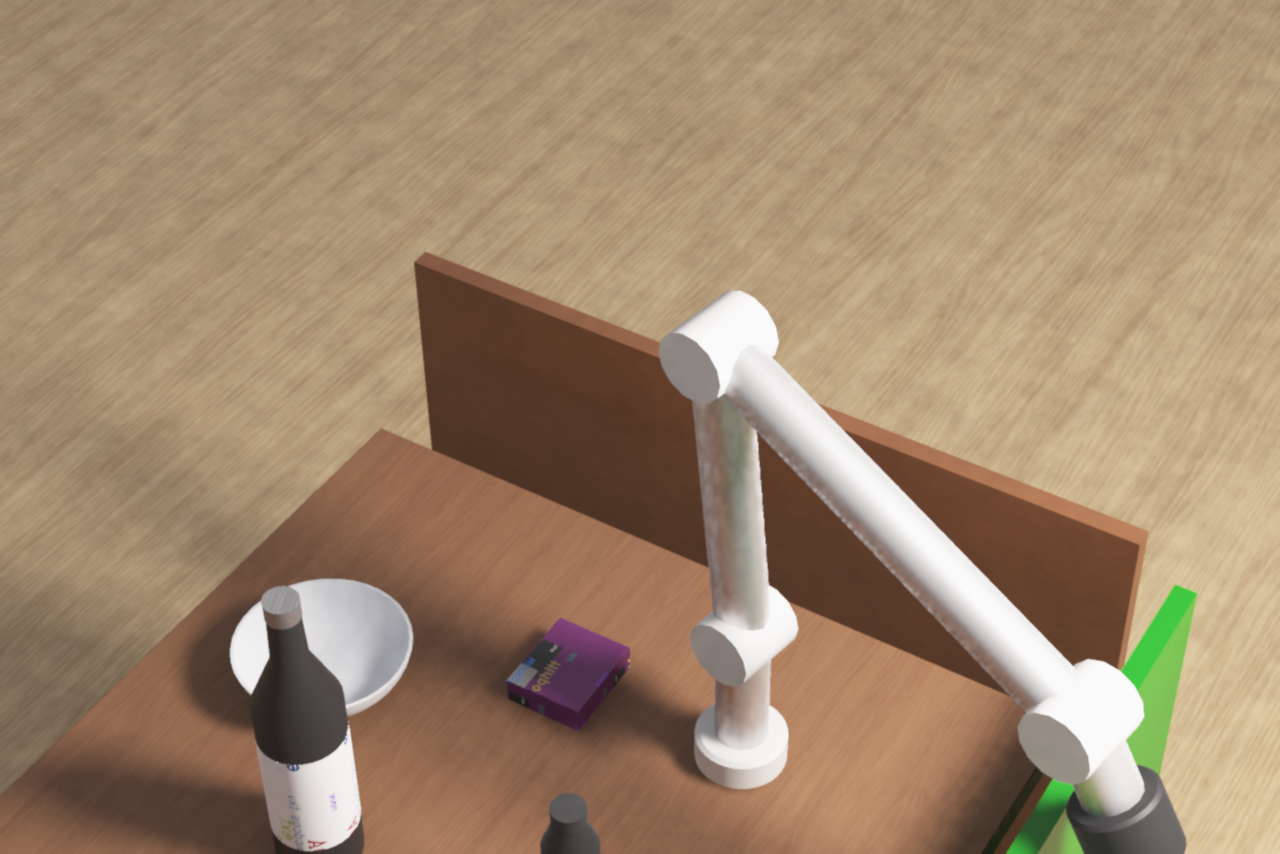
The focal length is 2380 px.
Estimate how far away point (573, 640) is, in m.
2.175
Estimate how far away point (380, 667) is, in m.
2.178
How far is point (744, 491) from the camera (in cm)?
187.9
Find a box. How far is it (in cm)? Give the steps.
Location: (568, 673)
Edge pixels: (537, 712), (599, 634)
Apparent size = sqrt((599 - 537)^2 + (712 - 634)^2) = 100 px
Real size ≈ 9.5 cm
Distance = focal length * real size / apparent size = 2380 * 9.5 / 100 = 226.1 cm
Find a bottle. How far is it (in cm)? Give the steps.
Location: (303, 740)
Edge pixels: (253, 729), (346, 716)
Apparent size = sqrt((346 - 253)^2 + (729 - 716)^2) = 94 px
Real size ≈ 7.4 cm
Distance = focal length * real size / apparent size = 2380 * 7.4 / 94 = 187.4 cm
